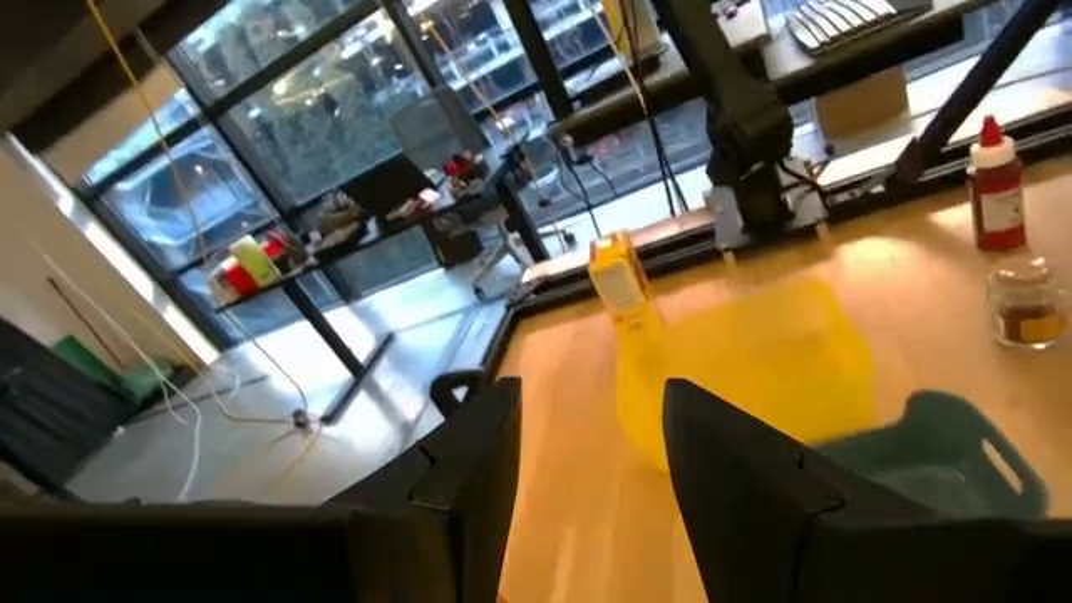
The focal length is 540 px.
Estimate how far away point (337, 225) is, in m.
2.393
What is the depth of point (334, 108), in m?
3.402
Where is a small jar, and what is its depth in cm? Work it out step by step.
Pixel: (1025, 293)
Edge pixels: (1024, 259), (1029, 348)
Span in pixels = sqrt((1029 - 1024)^2 + (348 - 259)^2) = 89 px
True span ≈ 6.4 cm
Depth = focal length * true span / span in pixels = 540 * 6.4 / 89 = 38.8 cm
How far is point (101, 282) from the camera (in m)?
3.865
